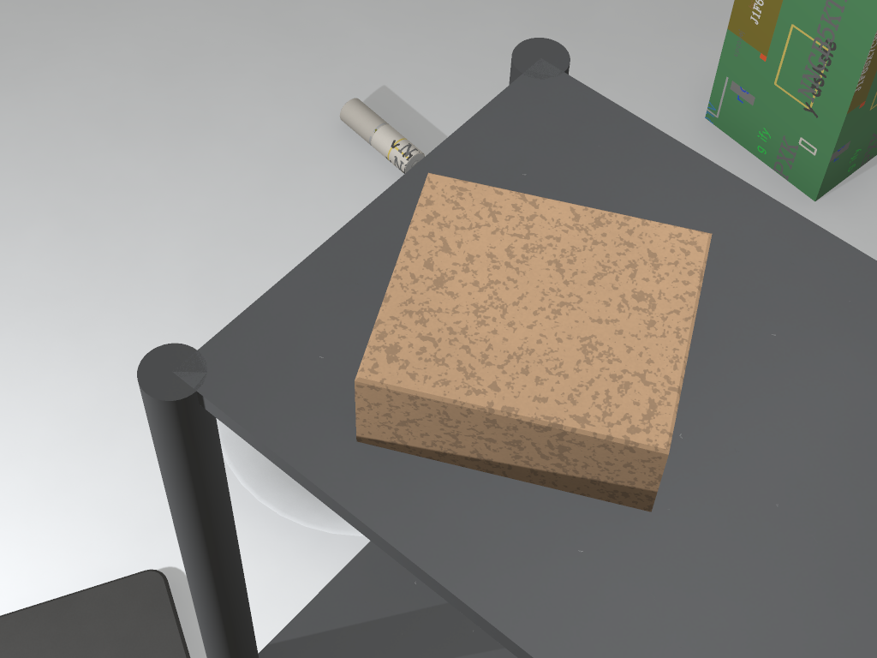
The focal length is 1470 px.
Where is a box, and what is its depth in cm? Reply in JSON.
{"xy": [533, 341], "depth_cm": 35.4}
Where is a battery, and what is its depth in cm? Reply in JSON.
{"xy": [380, 135], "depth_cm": 96.1}
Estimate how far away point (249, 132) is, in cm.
98.2
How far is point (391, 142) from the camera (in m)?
0.957
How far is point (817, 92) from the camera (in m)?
0.903
